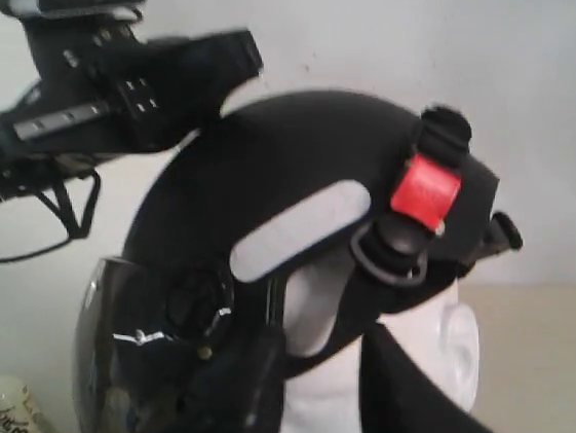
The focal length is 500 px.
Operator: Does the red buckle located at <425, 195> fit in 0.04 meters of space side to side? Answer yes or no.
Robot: yes
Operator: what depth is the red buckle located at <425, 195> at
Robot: That's 19.9 centimeters.
